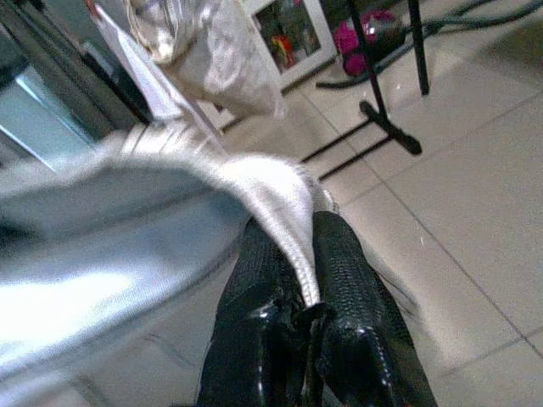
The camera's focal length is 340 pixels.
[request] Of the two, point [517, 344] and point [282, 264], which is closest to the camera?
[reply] Point [282, 264].
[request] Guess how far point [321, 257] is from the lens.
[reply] Roughly 66 mm.
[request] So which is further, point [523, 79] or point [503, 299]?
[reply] Point [523, 79].
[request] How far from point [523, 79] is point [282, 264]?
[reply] Roughly 1252 mm.
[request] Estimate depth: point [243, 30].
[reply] Roughly 797 mm.
